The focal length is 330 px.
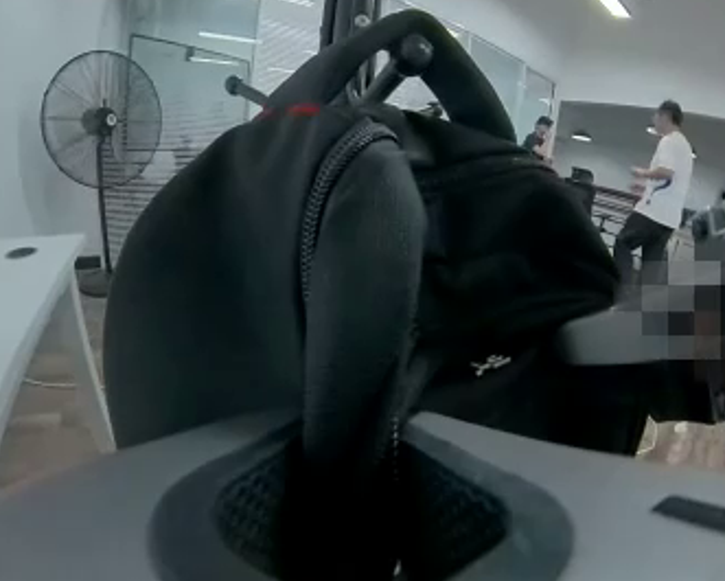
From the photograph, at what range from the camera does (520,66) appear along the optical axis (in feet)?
11.16

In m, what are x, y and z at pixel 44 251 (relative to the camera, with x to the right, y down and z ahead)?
(-0.633, -0.058, 0.493)

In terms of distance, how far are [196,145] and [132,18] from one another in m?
1.11

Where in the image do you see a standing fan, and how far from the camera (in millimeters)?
(101,123), 1436 millimeters

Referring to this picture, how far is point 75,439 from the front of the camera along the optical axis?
0.89 m

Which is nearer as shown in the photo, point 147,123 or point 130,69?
point 130,69

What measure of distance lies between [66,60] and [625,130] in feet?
22.30

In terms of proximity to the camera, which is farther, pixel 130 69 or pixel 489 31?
pixel 489 31

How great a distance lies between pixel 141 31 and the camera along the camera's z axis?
1.67 metres

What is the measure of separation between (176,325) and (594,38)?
572.3cm

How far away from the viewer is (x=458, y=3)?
256.3 cm

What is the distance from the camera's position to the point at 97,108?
1.39 meters

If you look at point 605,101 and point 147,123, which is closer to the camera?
point 147,123

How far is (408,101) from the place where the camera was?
2803 mm

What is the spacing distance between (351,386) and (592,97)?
5.56m

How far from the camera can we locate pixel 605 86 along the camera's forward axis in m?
3.45

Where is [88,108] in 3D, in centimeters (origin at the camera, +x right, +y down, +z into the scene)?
(-160.0, -101.7, 137.4)

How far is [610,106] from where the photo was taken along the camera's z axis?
3.64 meters
